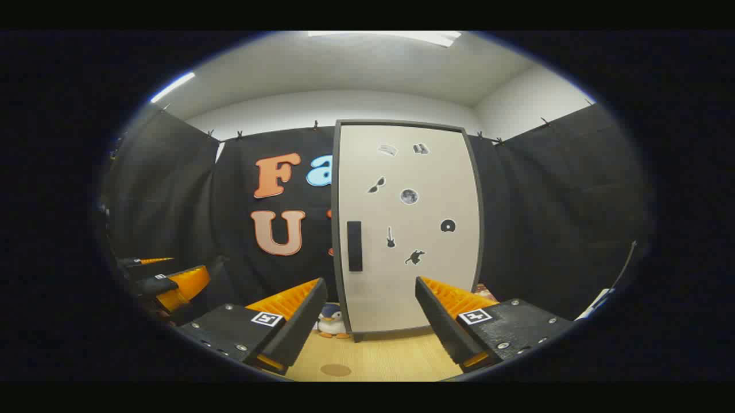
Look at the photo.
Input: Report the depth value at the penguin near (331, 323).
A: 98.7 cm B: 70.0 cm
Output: B
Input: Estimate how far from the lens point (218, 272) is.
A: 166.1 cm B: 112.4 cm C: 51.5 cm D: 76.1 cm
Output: D
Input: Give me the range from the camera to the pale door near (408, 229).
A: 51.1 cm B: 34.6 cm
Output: A
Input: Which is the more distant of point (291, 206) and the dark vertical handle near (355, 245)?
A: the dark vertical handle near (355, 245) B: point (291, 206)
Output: B
